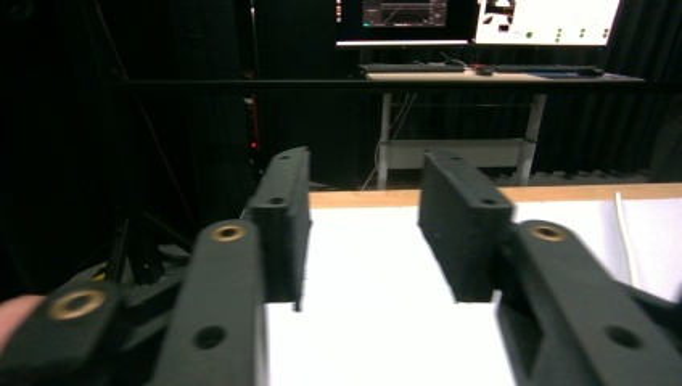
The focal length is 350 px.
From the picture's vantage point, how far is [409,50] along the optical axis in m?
1.680

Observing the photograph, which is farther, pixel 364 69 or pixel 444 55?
pixel 444 55

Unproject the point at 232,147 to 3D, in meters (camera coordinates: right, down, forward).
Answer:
(-0.461, -0.196, 1.480)

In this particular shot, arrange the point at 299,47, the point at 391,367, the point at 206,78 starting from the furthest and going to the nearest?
1. the point at 299,47
2. the point at 206,78
3. the point at 391,367

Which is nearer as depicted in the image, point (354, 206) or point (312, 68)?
point (354, 206)

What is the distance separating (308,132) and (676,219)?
67.72 inches

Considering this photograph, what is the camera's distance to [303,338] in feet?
0.868

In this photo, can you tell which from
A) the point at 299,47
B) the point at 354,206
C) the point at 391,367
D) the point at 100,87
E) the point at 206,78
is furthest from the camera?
the point at 299,47

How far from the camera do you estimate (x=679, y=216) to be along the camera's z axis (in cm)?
45.7

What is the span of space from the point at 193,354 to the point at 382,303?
0.888ft

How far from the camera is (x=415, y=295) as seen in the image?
0.313 metres

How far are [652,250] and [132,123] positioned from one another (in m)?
1.341

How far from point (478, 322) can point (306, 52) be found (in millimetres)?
1837

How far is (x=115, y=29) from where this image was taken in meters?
1.078

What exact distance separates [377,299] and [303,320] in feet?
0.221

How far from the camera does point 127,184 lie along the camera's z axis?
3.810 feet

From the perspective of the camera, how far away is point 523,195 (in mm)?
560

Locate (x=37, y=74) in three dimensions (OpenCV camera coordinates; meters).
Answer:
(-0.856, -0.335, 0.978)

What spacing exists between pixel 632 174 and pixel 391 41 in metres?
1.924

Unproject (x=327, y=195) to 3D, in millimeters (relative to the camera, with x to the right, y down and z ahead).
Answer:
(-22, 3, 556)

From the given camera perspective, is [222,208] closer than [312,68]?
Yes

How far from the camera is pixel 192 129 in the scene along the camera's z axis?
1.425 metres

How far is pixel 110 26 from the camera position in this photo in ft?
3.516
